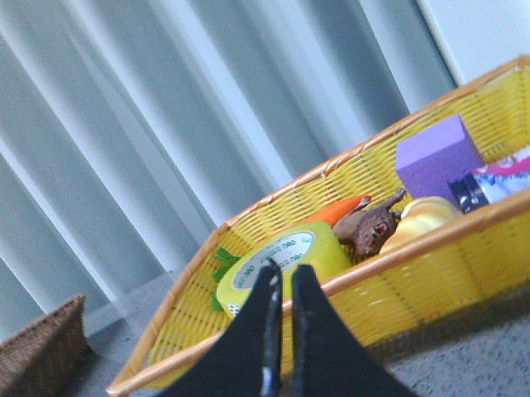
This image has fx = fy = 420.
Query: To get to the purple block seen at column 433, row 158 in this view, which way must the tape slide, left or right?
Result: right
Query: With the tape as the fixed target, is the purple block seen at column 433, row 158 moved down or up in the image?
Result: down
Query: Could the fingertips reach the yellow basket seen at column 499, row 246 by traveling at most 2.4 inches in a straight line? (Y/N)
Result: N
